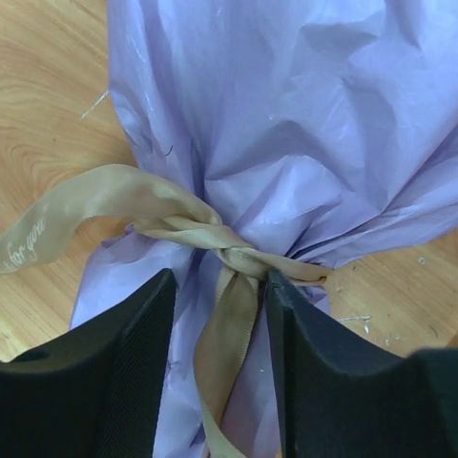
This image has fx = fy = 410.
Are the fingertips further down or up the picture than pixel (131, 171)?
Down.
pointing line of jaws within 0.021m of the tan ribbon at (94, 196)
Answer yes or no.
No.
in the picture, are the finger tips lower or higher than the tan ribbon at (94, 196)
Lower.
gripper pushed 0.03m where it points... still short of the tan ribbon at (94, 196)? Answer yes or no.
No.
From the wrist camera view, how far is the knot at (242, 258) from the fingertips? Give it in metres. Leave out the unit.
0.013
